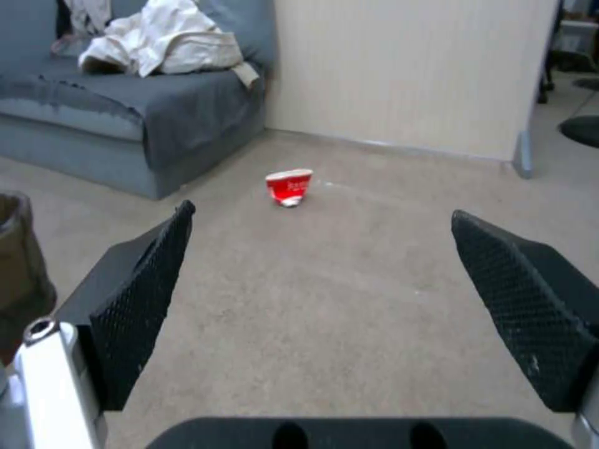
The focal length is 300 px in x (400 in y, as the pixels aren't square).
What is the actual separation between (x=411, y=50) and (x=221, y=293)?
3.552 feet

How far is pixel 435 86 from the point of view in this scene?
4.199 feet

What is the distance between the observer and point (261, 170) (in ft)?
4.099

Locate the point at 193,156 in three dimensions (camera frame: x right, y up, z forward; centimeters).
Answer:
(-41.8, 20.6, 118.4)

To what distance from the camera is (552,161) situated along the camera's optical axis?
127.1 cm

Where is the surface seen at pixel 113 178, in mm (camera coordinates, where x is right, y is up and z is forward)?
(-708, 141, 1146)

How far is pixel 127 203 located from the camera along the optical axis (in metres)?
1.087

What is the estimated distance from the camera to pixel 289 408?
1.666 feet

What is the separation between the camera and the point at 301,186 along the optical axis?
102.5 cm

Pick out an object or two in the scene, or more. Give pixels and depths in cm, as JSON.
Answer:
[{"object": "sofa", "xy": [125, 118], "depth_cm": 96.2}]

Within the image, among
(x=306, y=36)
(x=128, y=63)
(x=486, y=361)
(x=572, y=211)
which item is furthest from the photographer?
(x=306, y=36)

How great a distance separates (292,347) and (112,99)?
33.22 inches

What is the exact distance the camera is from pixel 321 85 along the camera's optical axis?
4.808ft

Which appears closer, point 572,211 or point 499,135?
point 572,211

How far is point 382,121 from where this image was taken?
1413mm

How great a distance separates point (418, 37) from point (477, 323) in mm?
968

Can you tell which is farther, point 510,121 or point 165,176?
point 510,121

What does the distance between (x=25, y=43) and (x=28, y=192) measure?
84.8 centimetres
